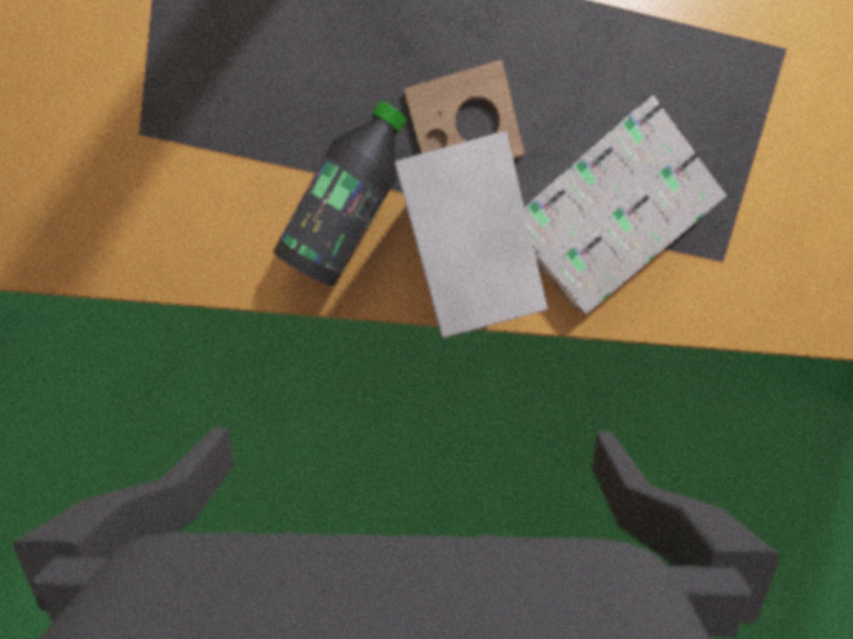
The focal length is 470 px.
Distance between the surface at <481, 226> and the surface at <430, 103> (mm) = 220 millimetres
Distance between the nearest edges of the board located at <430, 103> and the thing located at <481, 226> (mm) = 11 millimetres
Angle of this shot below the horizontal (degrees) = 84°
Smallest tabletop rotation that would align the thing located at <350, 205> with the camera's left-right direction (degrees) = 59°
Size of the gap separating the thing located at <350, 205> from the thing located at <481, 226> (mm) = 16 millimetres
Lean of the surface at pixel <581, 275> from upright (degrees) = 90°
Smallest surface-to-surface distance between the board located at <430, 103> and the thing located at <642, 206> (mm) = 40 millimetres
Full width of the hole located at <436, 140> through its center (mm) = 22 millimetres
